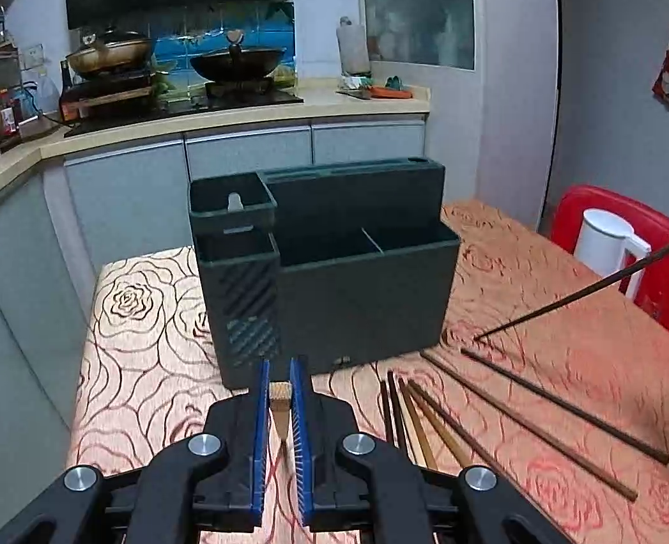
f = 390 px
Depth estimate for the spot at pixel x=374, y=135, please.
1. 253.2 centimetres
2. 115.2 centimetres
2
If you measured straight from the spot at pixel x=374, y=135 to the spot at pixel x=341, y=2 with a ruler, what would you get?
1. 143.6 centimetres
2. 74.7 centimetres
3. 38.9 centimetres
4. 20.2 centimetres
2
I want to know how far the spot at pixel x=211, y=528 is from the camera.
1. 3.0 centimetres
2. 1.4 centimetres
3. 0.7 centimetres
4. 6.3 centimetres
4
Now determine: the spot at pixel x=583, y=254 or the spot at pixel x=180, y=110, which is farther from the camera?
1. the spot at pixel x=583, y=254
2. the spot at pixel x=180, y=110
2
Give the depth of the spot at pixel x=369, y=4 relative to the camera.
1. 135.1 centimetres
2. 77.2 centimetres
1
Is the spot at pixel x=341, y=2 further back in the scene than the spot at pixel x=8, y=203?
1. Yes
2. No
1
